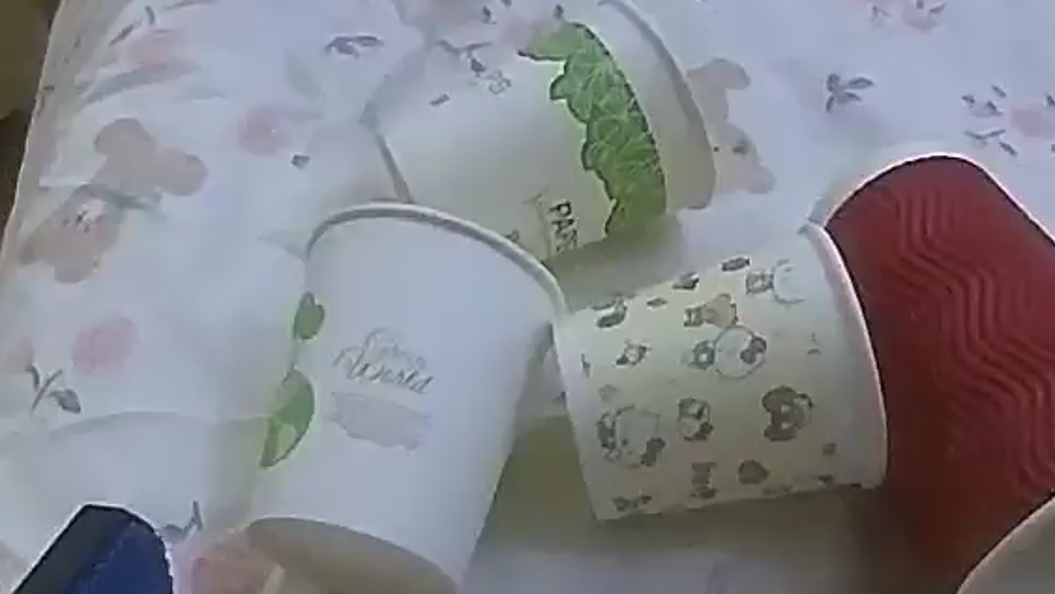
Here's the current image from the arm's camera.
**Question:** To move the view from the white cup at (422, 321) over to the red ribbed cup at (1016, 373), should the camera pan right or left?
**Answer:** Right

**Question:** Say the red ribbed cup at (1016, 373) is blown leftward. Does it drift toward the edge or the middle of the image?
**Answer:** The middle

